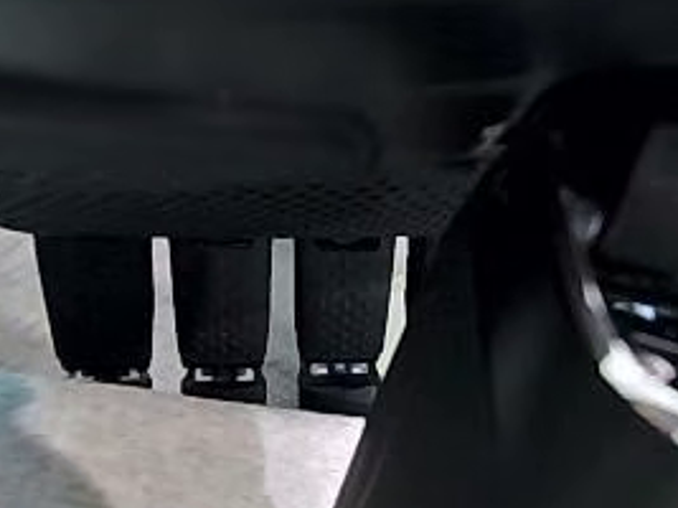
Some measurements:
**For this image, determine the depth of the spot at (656,148). Report lengths in cm.**
6.6

**For this image, determine the depth of the spot at (113,214). Report lengths in cm.**
9.1

**For this image, determine the depth of the spot at (285,123). Report lengths in cm.**
6.6

